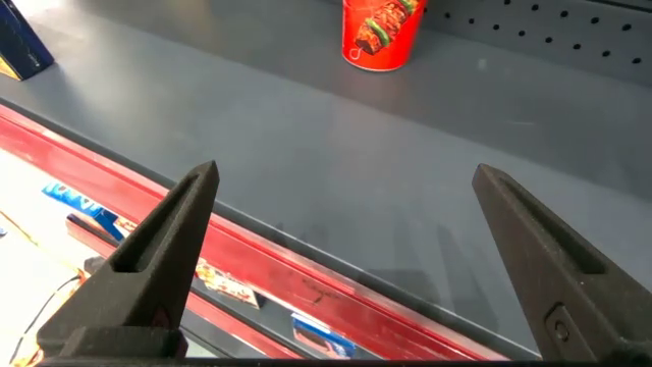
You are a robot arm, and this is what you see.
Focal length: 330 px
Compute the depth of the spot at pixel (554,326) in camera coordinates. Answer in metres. The spot at pixel (554,326) sits about 0.078 metres away.
